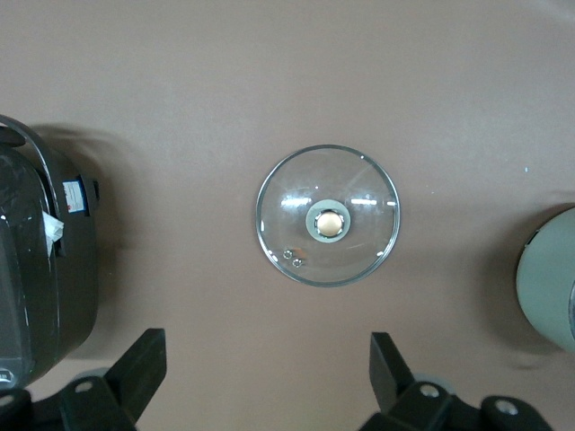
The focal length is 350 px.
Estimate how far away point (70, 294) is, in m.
0.503
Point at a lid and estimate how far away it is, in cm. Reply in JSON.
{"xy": [327, 215], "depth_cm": 52.1}
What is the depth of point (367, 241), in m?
0.590
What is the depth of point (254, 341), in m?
0.618
